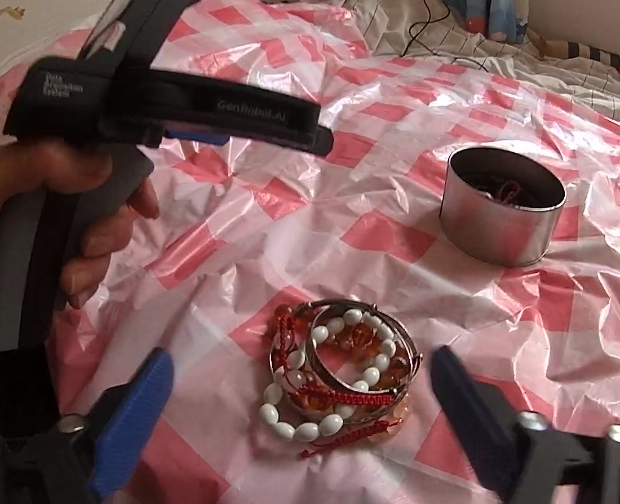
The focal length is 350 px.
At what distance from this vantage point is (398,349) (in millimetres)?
166

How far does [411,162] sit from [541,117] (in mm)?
328

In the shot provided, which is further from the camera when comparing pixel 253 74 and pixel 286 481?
pixel 253 74

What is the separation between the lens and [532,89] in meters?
0.521

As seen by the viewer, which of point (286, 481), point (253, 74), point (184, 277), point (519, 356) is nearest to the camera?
point (286, 481)

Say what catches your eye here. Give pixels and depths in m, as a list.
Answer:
- round steel tin (501, 205): 0.199 m

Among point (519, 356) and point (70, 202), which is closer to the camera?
point (70, 202)

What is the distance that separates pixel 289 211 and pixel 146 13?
19.9cm

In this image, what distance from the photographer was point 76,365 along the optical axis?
164mm

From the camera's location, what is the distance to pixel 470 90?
50.7 centimetres

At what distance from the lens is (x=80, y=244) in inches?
5.31

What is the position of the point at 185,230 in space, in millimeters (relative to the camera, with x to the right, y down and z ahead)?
(-96, -17, 257)

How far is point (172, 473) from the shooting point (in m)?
0.123

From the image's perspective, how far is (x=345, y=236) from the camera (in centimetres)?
24.5

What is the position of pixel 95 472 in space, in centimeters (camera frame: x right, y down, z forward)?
(-4.8, 4.9, 5.5)

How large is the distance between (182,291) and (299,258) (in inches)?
3.12

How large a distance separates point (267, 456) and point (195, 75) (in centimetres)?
15.8

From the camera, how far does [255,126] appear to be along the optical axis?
0.128 m
